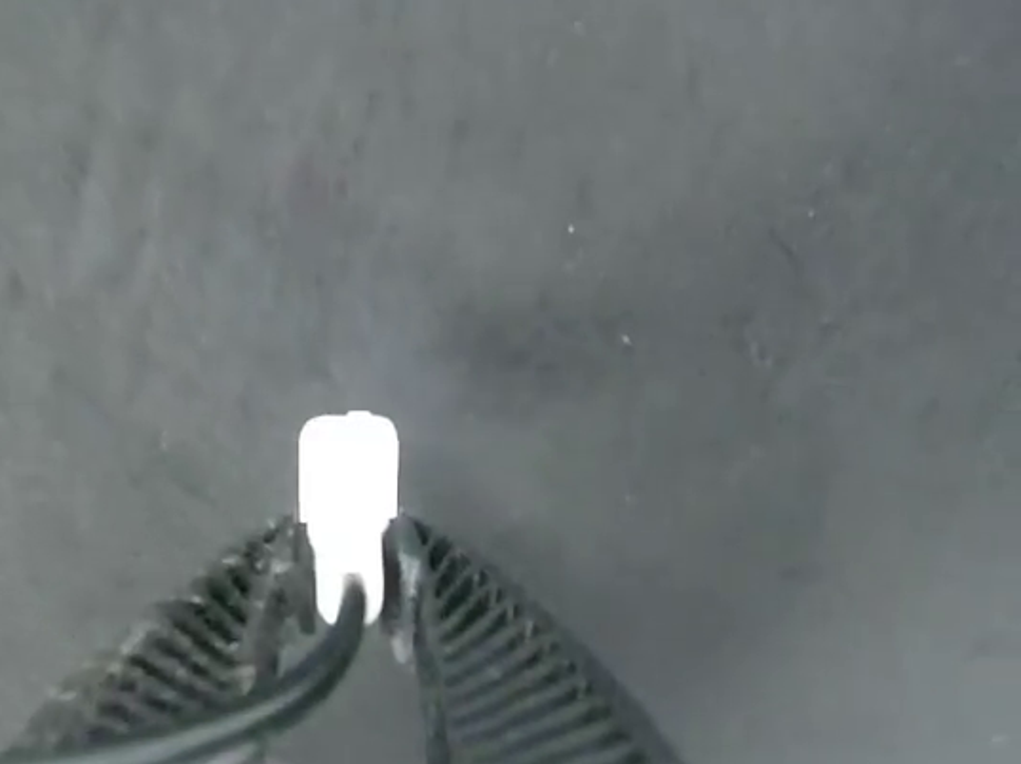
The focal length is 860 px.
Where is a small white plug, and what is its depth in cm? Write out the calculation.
Position in the image: (348, 481)
Endpoints: (299, 516), (394, 518)
Size in the image = √((394 - 299)² + (518 - 516)²) = 95 px
Physical size ≈ 1.5 cm
Depth = focal length · physical size / size in the image = 860 · 1.5 / 95 = 13.6 cm
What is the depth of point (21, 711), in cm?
19.4
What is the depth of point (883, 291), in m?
0.17
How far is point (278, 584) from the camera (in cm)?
11.5
